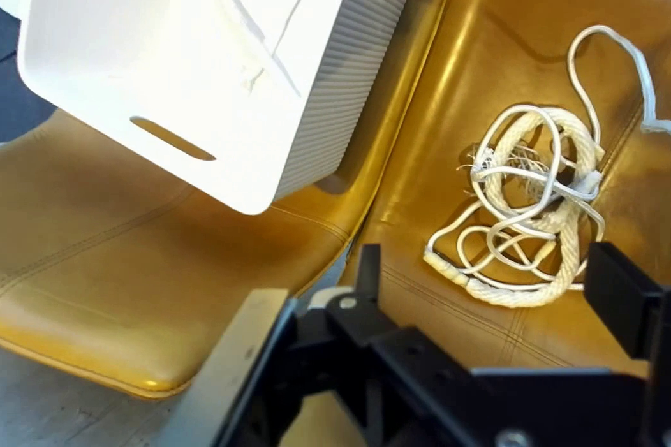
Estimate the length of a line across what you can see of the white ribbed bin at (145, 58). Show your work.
Physical size ≈ 30.2 cm
Opposite edges: (48, 100), (365, 100)
Size in the image = 365 − 48 = 317 px
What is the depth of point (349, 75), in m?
0.43
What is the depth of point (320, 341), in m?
0.11
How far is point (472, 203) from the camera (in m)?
0.53
